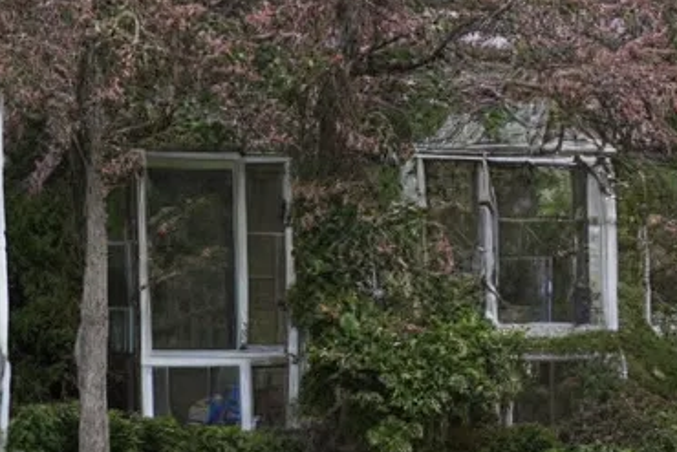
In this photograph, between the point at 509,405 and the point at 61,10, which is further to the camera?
the point at 509,405

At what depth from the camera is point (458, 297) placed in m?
19.7

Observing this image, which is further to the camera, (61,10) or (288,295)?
(288,295)

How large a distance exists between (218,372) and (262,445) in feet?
5.41

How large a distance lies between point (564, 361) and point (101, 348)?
6073 mm

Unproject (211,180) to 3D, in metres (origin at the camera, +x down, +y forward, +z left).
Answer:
(-0.44, 21.18, 1.23)

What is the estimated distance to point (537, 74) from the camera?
61.1 feet

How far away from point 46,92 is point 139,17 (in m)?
0.98

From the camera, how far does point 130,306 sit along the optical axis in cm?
2084

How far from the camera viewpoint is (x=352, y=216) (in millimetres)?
19479

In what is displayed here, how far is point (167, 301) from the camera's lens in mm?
20993

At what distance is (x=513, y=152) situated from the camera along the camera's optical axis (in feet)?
72.3

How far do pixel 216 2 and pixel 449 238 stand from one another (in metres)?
4.75

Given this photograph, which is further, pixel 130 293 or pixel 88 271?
pixel 130 293

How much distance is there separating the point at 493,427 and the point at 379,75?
11.7 ft

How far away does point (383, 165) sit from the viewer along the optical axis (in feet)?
65.8

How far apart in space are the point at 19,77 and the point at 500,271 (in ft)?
23.7

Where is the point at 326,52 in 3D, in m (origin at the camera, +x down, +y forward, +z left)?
(-1.41, 17.75, 0.10)

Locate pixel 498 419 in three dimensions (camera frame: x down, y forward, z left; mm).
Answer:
(1858, 20907, -1534)

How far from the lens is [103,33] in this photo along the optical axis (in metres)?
16.3

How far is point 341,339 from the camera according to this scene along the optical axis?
19121 mm
